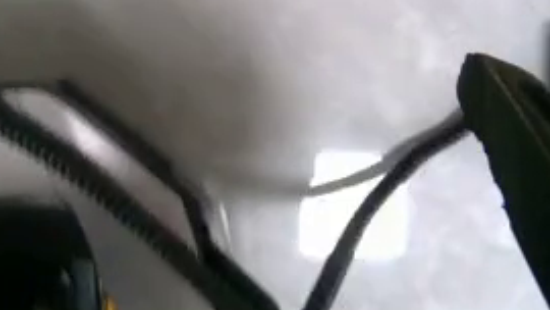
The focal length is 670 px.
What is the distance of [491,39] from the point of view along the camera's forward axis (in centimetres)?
74.7

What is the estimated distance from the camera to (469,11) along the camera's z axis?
738 millimetres

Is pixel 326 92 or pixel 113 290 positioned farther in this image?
pixel 326 92

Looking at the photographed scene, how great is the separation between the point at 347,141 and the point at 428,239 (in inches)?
5.66

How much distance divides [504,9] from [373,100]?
0.538ft

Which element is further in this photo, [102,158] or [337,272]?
[337,272]

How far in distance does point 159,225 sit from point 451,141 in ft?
1.207

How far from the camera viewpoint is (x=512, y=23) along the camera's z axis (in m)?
0.743

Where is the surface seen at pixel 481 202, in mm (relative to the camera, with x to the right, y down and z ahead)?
(222, 50, 790)

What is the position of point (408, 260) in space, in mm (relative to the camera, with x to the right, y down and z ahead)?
(145, 116, 804)

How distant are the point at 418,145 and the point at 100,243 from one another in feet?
1.275

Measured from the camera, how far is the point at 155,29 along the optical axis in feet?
2.385

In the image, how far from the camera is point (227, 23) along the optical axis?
28.78 inches

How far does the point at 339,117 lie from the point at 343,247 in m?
0.151

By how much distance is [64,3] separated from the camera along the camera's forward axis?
0.713m

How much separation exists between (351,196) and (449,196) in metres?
0.105

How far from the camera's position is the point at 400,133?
76.8cm

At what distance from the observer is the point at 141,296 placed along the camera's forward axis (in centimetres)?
55.3

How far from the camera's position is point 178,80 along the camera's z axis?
74.2 cm

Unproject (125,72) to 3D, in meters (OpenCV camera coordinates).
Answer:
(-0.170, -0.093, 0.736)

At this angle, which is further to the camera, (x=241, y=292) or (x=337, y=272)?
(x=337, y=272)
